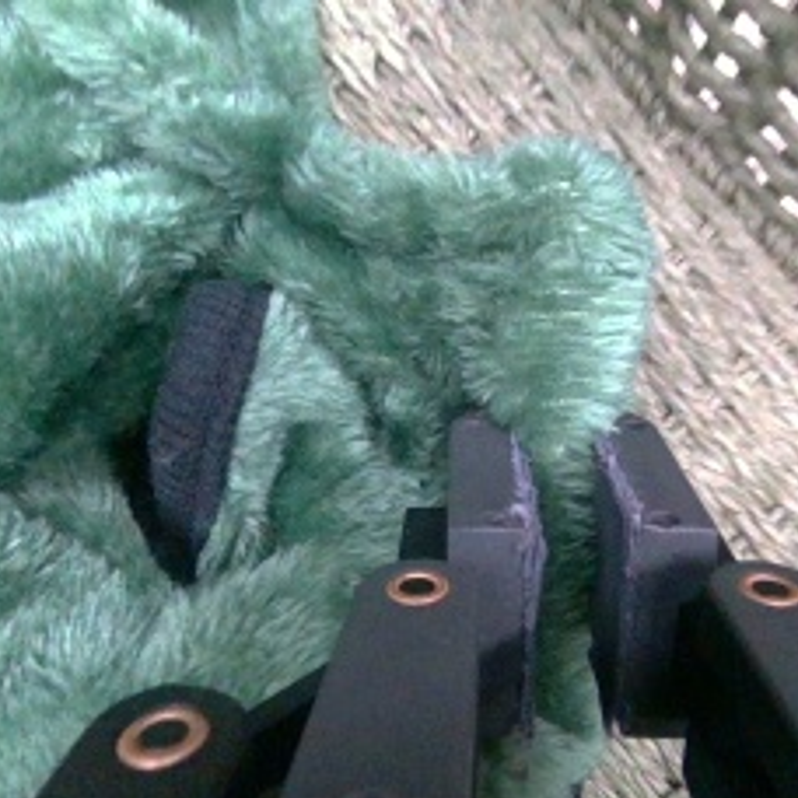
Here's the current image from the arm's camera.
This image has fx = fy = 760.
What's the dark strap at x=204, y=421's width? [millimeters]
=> 12 mm
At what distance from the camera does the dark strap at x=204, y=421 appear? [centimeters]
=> 11.2 cm
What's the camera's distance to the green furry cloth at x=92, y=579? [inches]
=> 3.9 in
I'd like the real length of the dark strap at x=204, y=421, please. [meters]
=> 0.043 m
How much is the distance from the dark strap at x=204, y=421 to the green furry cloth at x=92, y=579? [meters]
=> 0.026 m
